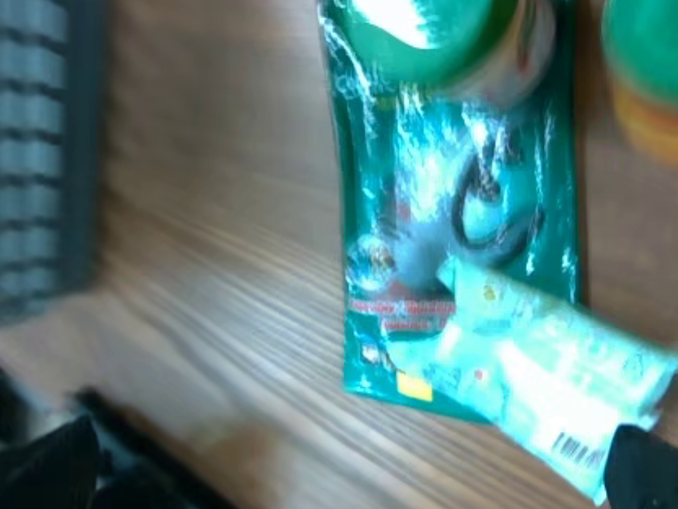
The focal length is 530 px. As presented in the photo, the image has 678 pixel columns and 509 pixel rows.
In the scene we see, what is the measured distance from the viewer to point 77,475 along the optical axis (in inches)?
3.50

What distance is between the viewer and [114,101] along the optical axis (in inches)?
18.18

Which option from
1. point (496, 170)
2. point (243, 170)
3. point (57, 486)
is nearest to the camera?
point (57, 486)

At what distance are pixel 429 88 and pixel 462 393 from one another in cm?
14.7

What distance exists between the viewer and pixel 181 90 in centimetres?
41.1

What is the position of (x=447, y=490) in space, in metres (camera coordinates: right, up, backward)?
(0.066, -0.144, -0.319)

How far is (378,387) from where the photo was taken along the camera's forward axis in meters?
0.32

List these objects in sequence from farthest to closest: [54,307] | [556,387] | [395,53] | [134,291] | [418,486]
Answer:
[54,307] > [134,291] > [418,486] > [556,387] > [395,53]

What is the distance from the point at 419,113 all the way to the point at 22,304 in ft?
1.24

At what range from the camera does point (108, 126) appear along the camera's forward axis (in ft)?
1.55

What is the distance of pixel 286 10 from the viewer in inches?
13.58

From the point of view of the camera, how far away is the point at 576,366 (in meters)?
0.23

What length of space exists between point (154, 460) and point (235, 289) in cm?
18.5

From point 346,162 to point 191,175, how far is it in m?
0.16

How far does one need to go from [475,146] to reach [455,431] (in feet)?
0.54

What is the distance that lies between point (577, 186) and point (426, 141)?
3.18 inches

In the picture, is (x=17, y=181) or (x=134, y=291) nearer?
(x=17, y=181)

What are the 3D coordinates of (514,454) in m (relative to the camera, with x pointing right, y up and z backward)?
(0.098, -0.111, -0.292)

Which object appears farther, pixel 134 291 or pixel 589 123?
pixel 134 291

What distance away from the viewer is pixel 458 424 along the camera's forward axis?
0.31m

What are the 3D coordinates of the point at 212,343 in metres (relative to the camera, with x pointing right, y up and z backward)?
(-0.101, -0.071, -0.427)

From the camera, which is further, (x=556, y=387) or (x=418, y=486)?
(x=418, y=486)

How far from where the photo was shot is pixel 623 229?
246mm
